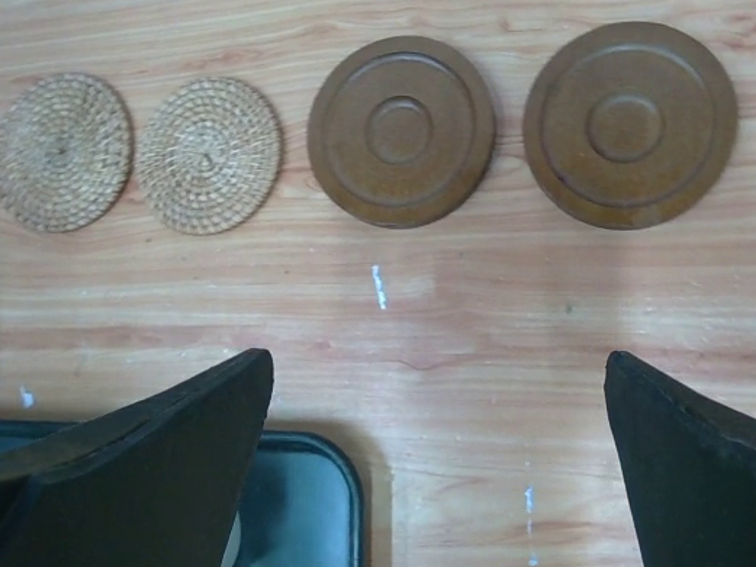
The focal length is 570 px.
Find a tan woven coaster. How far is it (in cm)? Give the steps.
Pixel: (66, 132)
Opposite edges: (66, 74), (66, 231)
Size in the image = 231 - 74 = 157 px
Real size ≈ 10.6 cm
Depth = focal length × real size / size in the image = 570 × 10.6 / 157 = 38.5 cm
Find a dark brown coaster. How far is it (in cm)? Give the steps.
Pixel: (630, 122)
Opposite edges: (553, 200), (706, 48)
Size in the image = √((706 - 553)² + (200 - 48)²) = 216 px
Real size ≈ 11.0 cm
Depth = focal length × real size / size in the image = 570 × 11.0 / 216 = 29.0 cm
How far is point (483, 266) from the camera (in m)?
0.313
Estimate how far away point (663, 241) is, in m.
0.295
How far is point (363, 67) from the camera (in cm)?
32.5
